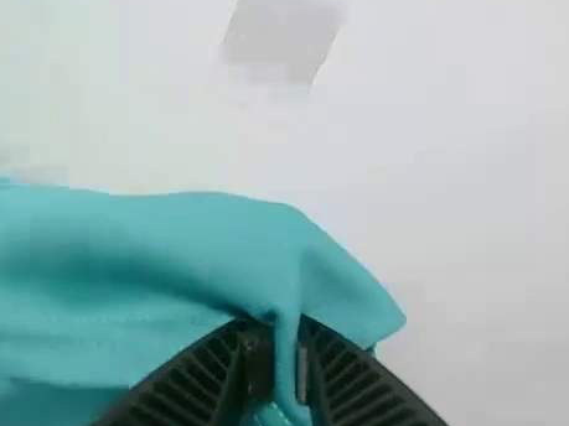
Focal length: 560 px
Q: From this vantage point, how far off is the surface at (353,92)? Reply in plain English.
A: Measured from the camera, the surface at (353,92) is 34.2 cm away.
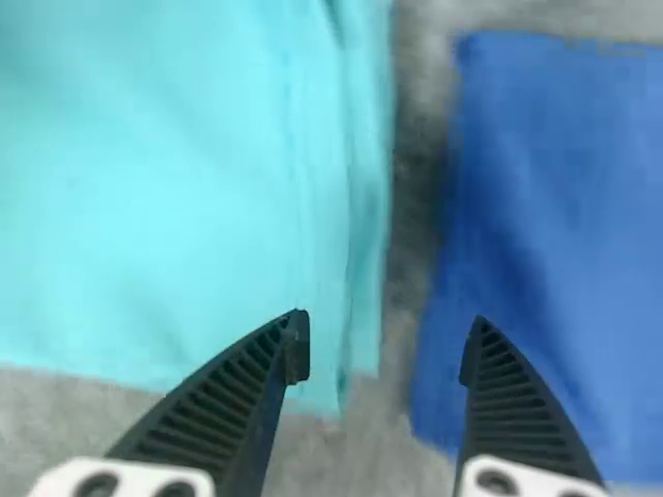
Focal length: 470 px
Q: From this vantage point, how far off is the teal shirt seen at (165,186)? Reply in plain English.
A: Measured from the camera, the teal shirt seen at (165,186) is 17.4 cm away.
